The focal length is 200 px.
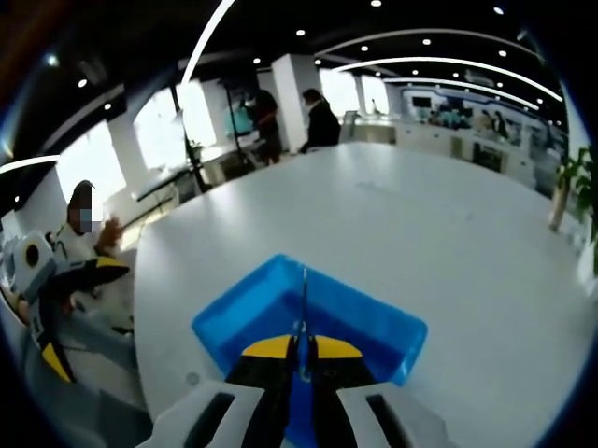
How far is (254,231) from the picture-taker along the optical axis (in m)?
0.376

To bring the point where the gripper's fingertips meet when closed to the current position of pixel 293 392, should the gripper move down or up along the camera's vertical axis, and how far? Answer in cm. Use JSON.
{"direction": "down", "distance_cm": 7.2}

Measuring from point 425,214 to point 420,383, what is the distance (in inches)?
12.05

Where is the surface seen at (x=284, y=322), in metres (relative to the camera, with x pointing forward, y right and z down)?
(0.200, -0.018, 0.089)

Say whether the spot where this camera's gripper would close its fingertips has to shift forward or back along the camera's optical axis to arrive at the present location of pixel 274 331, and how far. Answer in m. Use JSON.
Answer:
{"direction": "forward", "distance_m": 0.066}

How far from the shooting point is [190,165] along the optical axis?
653 millimetres

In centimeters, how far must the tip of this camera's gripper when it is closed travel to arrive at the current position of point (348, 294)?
5.5

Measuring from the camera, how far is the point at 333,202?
0.422 m

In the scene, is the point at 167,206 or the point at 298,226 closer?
the point at 298,226

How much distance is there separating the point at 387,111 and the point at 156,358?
6536 millimetres

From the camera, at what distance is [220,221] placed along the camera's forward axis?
441 mm

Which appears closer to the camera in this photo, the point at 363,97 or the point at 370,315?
the point at 370,315

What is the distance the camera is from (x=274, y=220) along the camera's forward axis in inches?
15.56

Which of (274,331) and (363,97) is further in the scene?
(363,97)

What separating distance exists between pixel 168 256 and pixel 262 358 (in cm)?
39.1

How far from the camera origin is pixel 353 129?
1.657m

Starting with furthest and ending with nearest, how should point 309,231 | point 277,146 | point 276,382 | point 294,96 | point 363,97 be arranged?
point 363,97
point 294,96
point 277,146
point 309,231
point 276,382

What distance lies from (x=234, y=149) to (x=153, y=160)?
2296 millimetres

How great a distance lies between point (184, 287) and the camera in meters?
0.272

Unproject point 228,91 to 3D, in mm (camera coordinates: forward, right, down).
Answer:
(1362, -674, -1379)

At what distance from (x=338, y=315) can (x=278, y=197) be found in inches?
14.71

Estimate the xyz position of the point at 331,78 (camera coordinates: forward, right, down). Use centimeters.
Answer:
(353.8, 71.3, -384.2)

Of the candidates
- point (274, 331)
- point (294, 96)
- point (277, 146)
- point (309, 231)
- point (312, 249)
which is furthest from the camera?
point (294, 96)

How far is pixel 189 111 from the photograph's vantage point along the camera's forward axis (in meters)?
2.773

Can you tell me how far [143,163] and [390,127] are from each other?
4.306 metres

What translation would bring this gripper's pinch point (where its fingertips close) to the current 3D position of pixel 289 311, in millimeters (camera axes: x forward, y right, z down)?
(85, -18, 18)

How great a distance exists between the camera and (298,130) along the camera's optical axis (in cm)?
346.9
